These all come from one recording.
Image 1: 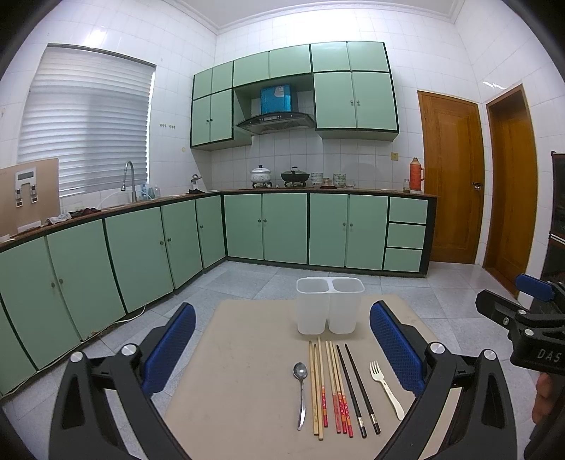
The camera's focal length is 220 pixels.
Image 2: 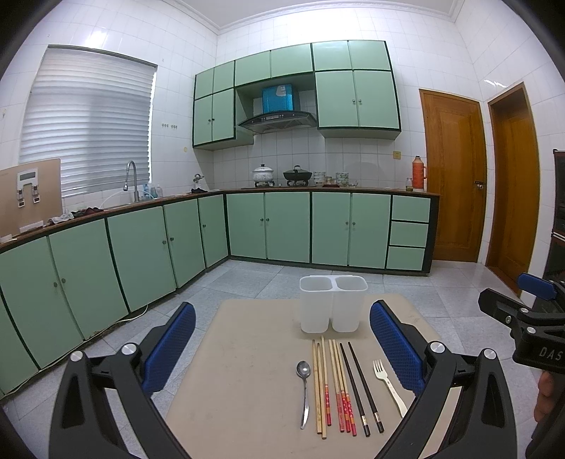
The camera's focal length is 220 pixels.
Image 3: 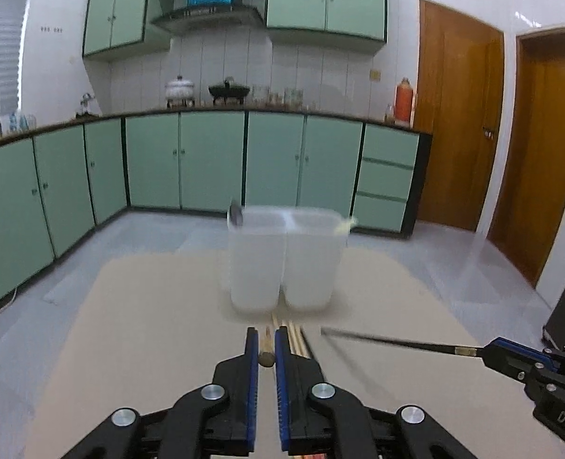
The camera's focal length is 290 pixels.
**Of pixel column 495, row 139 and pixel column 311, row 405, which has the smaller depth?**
pixel column 311, row 405

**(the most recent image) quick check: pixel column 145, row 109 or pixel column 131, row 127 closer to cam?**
pixel column 131, row 127

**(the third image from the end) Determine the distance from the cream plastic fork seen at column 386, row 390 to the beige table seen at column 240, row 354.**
roughly 0.31 metres

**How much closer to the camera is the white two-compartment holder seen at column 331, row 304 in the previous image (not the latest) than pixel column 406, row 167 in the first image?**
1.53 metres

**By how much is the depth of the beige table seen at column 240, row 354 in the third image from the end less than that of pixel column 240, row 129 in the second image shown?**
1.76 metres

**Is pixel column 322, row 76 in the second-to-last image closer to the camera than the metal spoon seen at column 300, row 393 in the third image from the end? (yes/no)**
no

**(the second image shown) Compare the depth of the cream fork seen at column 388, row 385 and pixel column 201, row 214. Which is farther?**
pixel column 201, row 214

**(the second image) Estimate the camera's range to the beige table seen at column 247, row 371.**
roughly 0.36 metres

